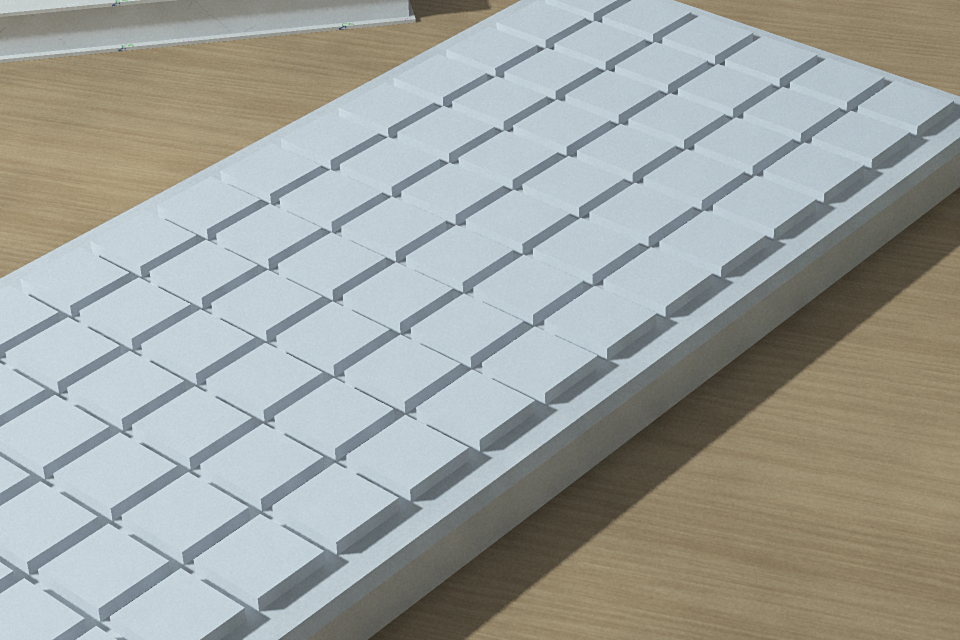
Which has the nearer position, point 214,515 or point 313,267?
point 214,515

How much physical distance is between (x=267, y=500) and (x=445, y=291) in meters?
0.072

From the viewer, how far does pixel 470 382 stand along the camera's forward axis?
0.414 m

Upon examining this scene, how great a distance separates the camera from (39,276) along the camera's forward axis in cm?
44.9

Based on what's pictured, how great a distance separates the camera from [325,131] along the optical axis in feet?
1.632

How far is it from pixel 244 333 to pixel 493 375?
5.2 cm

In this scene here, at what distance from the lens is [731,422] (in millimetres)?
429

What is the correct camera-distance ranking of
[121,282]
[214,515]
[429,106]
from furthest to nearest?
[429,106]
[121,282]
[214,515]

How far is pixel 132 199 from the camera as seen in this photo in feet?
1.666

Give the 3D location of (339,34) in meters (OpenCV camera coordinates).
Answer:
(-0.038, -0.077, 0.576)

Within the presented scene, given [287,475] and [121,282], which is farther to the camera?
[121,282]

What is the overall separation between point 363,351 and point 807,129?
0.129 m

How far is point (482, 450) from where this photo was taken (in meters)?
0.401

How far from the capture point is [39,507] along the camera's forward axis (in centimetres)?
38.6

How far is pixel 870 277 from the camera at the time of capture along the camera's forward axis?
47.1 cm

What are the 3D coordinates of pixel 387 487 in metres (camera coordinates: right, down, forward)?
(-0.017, 0.031, 0.391)

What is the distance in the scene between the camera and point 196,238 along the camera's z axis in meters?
0.462

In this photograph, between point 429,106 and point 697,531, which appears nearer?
point 697,531

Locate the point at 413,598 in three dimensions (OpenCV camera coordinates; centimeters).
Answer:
(-1.2, 5.0, 38.3)

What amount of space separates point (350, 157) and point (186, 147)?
0.056m

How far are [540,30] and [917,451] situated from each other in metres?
0.169

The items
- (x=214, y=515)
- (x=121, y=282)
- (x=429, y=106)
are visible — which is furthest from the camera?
(x=429, y=106)

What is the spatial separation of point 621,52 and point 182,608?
21.7cm
